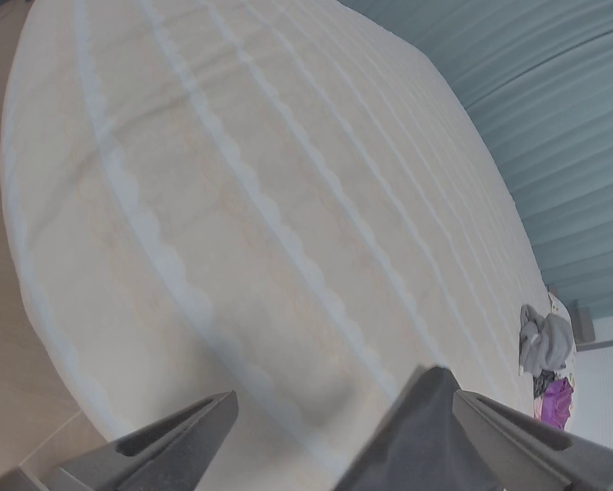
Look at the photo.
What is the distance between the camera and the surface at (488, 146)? 113.5 cm
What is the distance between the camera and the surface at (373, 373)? 16.4 cm
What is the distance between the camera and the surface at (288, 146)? 20.5 cm
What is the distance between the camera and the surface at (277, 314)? 14.7 cm
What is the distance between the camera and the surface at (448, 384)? 17.5 cm
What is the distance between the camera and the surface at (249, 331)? 13.4 cm
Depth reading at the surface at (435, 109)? 53.7 cm
